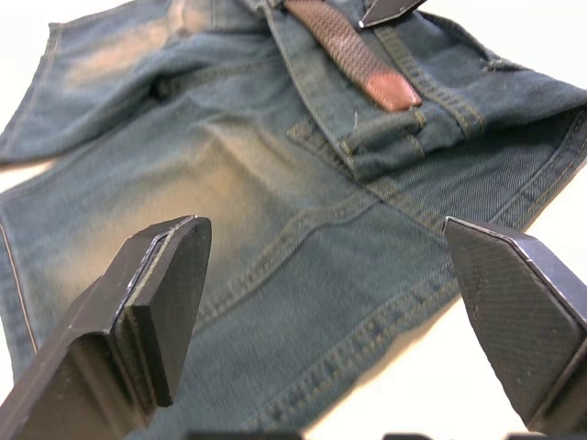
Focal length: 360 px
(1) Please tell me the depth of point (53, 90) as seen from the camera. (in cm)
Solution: 35.6 centimeters or so.
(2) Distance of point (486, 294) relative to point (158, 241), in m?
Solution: Roughly 0.076 meters in a straight line.
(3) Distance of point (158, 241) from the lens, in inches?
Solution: Roughly 3.0 inches from the viewpoint.
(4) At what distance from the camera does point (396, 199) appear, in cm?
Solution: The camera is 22.1 centimeters from point (396, 199).
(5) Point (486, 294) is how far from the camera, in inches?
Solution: It's about 3.4 inches away.
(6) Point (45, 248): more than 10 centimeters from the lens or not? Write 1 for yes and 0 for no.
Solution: 1
